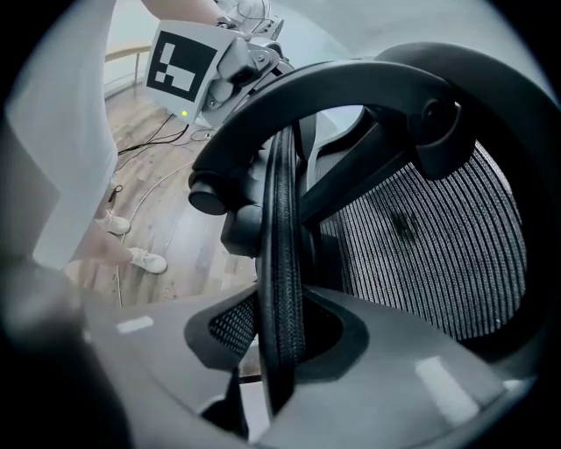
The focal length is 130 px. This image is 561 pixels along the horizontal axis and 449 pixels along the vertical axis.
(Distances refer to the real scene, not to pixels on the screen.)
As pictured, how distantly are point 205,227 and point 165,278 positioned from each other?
41.8cm

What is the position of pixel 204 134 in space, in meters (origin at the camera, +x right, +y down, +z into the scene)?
(-0.825, -0.923, 1.155)

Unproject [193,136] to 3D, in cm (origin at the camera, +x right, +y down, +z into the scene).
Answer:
(-89.7, -85.7, 106.2)

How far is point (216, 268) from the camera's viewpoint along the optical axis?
2.573ft

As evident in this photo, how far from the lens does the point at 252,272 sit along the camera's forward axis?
91.5 centimetres

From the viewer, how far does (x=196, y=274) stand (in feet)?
2.306

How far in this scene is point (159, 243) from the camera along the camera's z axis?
0.635m

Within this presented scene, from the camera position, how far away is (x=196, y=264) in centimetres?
72.6

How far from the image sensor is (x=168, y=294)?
559 mm

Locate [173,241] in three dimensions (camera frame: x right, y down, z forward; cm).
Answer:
(-68.2, 13.2, 69.1)

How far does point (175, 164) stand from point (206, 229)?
2.055ft

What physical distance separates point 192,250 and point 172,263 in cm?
14.9

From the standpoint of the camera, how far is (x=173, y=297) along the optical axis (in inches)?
22.32

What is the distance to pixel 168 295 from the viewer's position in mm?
556

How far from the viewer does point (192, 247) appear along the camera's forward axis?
0.750 meters
